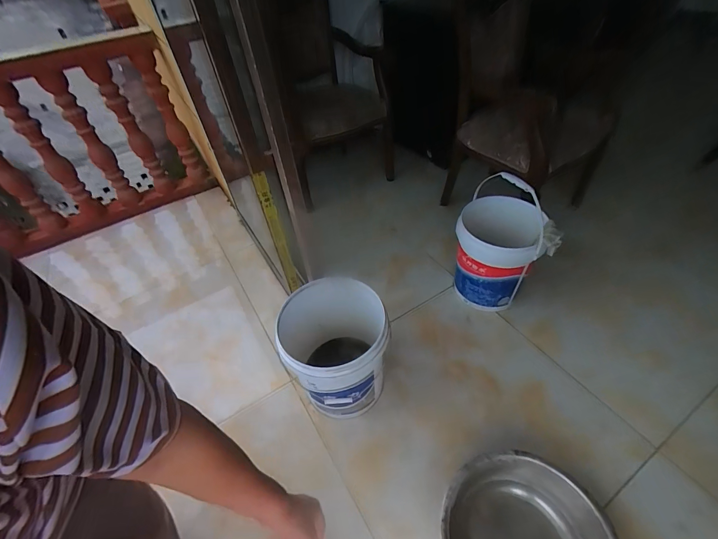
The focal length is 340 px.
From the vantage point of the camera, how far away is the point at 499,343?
1302 millimetres

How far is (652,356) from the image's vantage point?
124.1 cm

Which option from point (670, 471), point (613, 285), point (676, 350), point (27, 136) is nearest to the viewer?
point (670, 471)

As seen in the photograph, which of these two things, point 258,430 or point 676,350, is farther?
point 676,350

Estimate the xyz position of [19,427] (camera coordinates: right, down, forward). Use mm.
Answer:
(-166, 77, 168)

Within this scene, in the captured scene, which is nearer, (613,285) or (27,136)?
(613,285)

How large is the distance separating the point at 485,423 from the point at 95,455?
3.520 feet

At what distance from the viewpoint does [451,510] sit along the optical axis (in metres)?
0.832

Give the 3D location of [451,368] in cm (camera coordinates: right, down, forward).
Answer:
(33.2, 35.3, 122.6)

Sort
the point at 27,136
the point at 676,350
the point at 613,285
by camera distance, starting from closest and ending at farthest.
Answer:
the point at 676,350 < the point at 613,285 < the point at 27,136

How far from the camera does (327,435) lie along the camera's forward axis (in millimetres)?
1065

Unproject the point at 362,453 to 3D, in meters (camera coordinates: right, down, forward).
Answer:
(0.009, 0.548, 1.023)

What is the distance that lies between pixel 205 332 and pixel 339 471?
739 mm

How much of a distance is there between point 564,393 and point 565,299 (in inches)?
15.80

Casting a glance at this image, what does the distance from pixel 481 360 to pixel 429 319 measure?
0.240 metres

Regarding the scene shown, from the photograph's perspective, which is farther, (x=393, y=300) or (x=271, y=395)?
(x=393, y=300)

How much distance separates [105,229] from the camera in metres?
2.125

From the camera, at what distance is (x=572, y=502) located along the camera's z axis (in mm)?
810

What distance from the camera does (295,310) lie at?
106.7 cm

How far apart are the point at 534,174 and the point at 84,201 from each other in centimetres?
237.2

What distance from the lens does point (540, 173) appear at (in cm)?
131.4

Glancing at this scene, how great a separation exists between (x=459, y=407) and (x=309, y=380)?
20.78 inches

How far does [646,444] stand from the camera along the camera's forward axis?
1.013 meters
